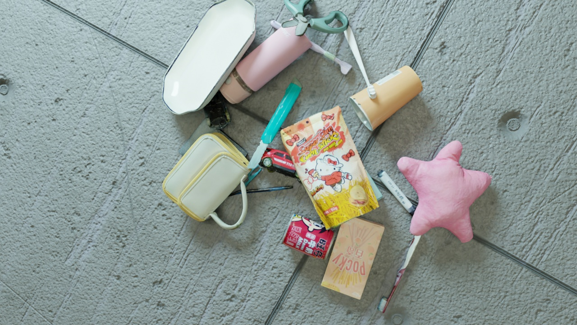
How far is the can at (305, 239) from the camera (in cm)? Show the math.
Edges: (287, 227), (330, 246)
True span ≈ 9.3 cm
Apparent span = √((330 - 287)² + (246 - 227)²) = 47 px
Focal length ≈ 410 px
Depth = focal length × true span / apparent span = 410 × 9.3 / 47 = 81.1 cm
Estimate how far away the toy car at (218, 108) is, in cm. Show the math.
Edges: (215, 94), (225, 126)
True span ≈ 6.9 cm
Apparent span = √((225 - 215)² + (126 - 94)²) = 34 px
Depth = focal length × true span / apparent span = 410 × 6.9 / 34 = 83.2 cm
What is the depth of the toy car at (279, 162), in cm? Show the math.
Edges: (259, 163), (296, 174)
True span ≈ 7.9 cm
Apparent span = √((296 - 259)² + (174 - 163)²) = 39 px
Depth = focal length × true span / apparent span = 410 × 7.9 / 39 = 83.1 cm
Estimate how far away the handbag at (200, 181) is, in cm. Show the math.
Edges: (178, 160), (245, 217)
True span ≈ 17.7 cm
Apparent span = √((245 - 178)² + (217 - 160)²) = 88 px
Depth = focal length × true span / apparent span = 410 × 17.7 / 88 = 82.5 cm
